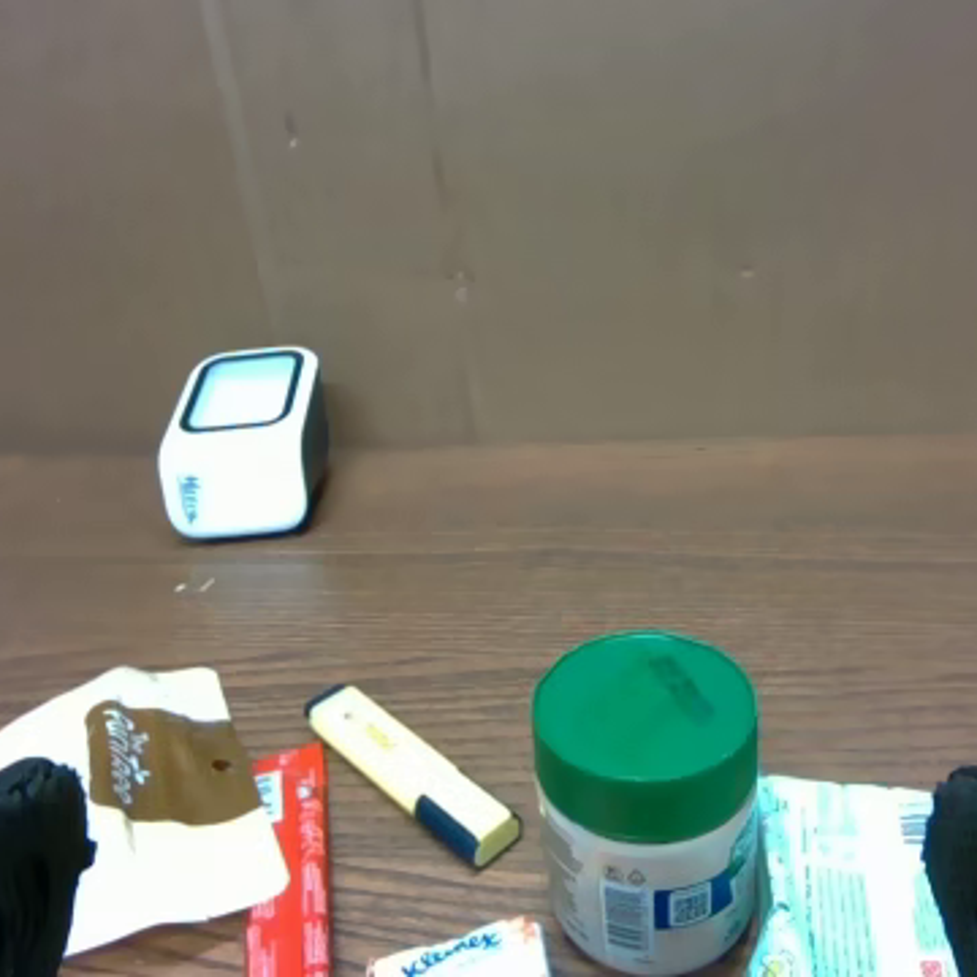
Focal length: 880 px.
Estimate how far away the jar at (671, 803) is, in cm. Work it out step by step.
Real span: about 5.8 cm
Edges: (541, 803), (753, 803)
Span in the image = 753 - 541 = 212 px
Distance from the camera = focal length * real span / span in the image = 880 * 5.8 / 212 = 24.1 cm
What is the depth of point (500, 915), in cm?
29.1
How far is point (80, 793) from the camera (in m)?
0.096
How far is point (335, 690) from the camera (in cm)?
38.5
